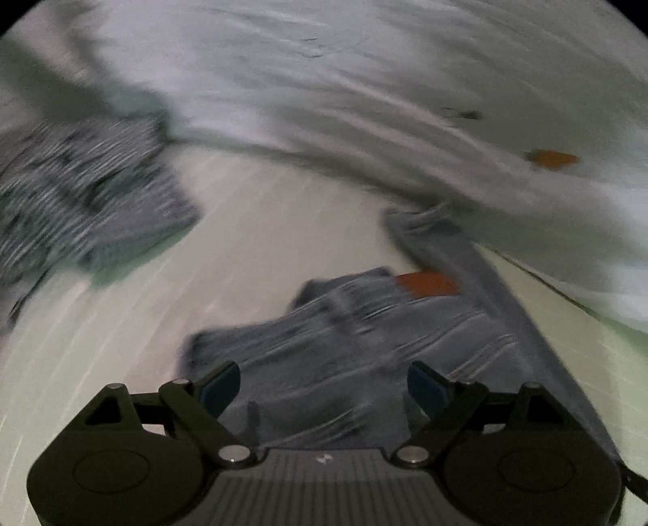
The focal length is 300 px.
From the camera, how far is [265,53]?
30.8cm

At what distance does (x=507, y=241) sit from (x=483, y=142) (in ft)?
0.506

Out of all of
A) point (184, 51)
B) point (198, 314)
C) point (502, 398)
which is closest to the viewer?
point (502, 398)

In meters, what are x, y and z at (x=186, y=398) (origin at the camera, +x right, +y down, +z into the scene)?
(-0.044, 0.035, 0.083)

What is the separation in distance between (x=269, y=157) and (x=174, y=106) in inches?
7.54

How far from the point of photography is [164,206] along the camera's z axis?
0.901ft

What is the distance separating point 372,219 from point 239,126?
24.8 cm

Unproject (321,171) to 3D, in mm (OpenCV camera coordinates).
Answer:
(-8, -158, 391)

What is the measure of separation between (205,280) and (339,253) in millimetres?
139

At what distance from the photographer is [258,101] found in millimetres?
366

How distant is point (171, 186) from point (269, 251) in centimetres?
13.4

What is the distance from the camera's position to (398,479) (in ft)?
0.164

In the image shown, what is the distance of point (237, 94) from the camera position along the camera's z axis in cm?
36.1

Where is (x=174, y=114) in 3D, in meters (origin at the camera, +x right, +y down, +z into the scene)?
(-0.243, -0.276, 0.380)

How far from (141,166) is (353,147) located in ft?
0.881

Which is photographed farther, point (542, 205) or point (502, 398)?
point (542, 205)

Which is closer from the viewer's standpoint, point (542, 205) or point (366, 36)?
point (366, 36)

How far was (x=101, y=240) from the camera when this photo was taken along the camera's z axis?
0.221 m

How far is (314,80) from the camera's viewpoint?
32.5 cm

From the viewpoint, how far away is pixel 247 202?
0.334 meters

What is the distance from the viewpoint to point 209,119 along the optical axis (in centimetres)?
39.2

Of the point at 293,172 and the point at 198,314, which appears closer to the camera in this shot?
the point at 198,314

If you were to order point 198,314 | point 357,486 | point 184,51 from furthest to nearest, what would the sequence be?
1. point 184,51
2. point 198,314
3. point 357,486
